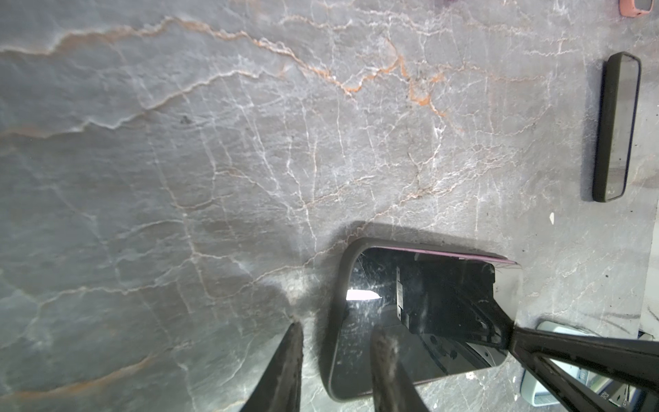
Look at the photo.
measured depth of point x=523, y=202: 19 centimetres
spatial distance point x=523, y=202 to point x=382, y=178: 15 centimetres
deeper object, point x=579, y=82 vs point x=424, y=348: Point x=579, y=82
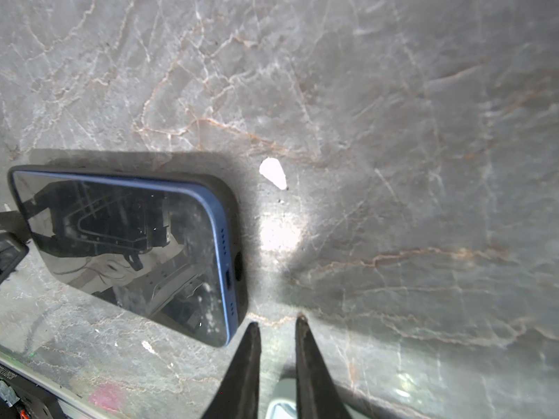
measured depth of point x=478, y=240: 7 centimetres
spatial distance point x=75, y=352 to point x=482, y=398: 30 centimetres
deeper object, point x=482, y=398 vs point x=75, y=352: Point x=75, y=352
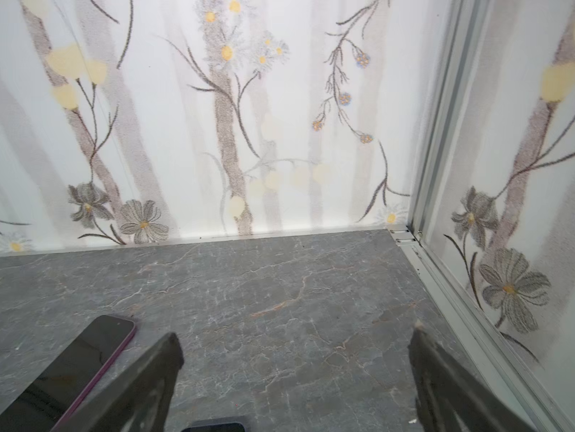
measured depth of point x=156, y=157: 47 centimetres
spatial distance point x=183, y=278 to point x=156, y=157: 22 centimetres
deeper object, point x=397, y=386 vs point x=193, y=305: Point x=193, y=305
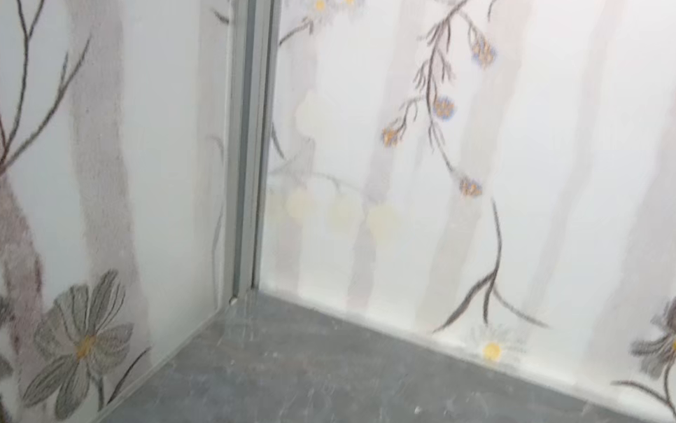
measured depth of point x=278, y=234: 58 centimetres
spatial distance point x=236, y=30 to point x=1, y=214: 26 centimetres
deeper object, point x=1, y=214 vs point x=236, y=30: Point x=236, y=30
